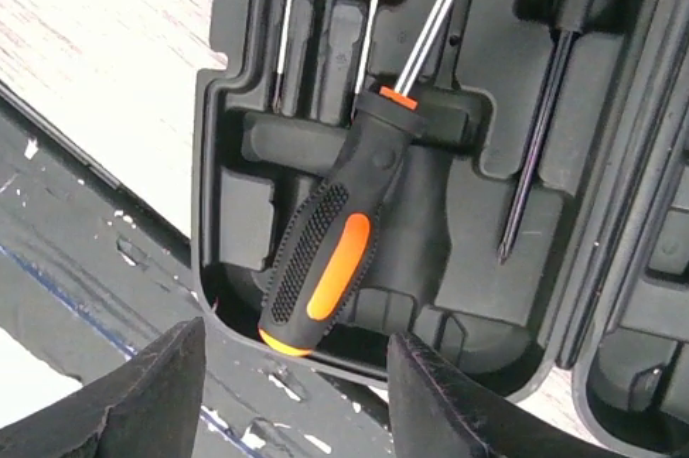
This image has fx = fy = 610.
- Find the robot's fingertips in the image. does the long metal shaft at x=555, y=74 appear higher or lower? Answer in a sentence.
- The long metal shaft at x=555, y=74 is higher in the image.
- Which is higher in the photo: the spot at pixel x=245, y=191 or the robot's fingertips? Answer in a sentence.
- The spot at pixel x=245, y=191 is higher in the photo.
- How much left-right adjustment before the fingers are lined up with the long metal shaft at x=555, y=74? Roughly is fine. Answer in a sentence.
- To line the gripper up with the long metal shaft at x=555, y=74, it needs to move 8 centimeters right.
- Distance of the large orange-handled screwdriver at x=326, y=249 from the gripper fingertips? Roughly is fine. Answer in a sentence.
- The large orange-handled screwdriver at x=326, y=249 sits 7 centimeters from the gripper's fingertips.
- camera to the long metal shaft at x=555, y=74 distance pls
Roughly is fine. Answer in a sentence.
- The distance between the lens and the long metal shaft at x=555, y=74 is 20 centimeters.
